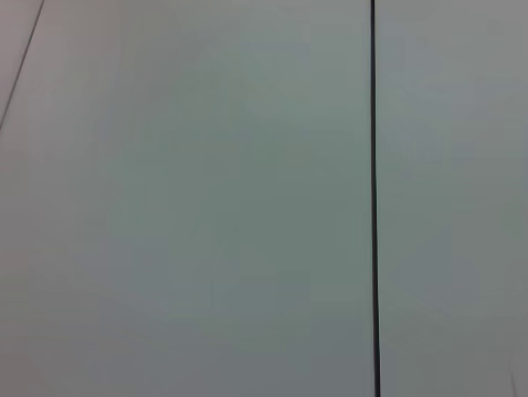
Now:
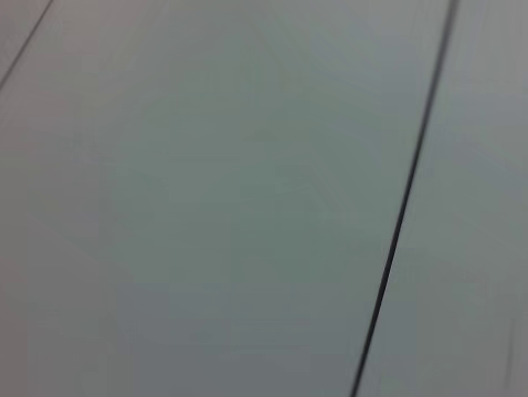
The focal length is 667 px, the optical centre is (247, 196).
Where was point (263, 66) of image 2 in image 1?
[196, 200]
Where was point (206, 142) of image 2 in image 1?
[163, 292]
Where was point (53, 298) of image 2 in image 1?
out of view
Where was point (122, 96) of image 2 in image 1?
[70, 273]
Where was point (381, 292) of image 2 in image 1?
[377, 389]
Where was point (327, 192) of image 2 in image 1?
[294, 305]
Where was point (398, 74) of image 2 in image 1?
[323, 169]
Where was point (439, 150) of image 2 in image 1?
[384, 230]
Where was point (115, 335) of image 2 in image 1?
out of view
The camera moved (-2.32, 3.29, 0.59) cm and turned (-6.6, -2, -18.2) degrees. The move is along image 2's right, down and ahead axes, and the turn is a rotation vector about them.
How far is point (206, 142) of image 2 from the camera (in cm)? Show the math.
In image 1: (163, 292)
Lens distortion: small
With the camera's turn undone = (163, 292) rotated by (6.6, 2, 18.2) degrees = (173, 189)
Disparity in y = 189 − 142 = 47 px
Pixels from centre = 189 − 196 = -7 px
Depth = (focal length × move down − pixels from centre × move ahead) / disparity = (667 × 3.29 − (-7) × 0.59) / 47 = (2194.43 − (-4.13)) / 47 = 2198.56 / 47 = 46.8 cm
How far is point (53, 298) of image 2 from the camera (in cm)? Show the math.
In image 1: out of view, so can't triangulate
Estimated depth ≈ 42.9 cm
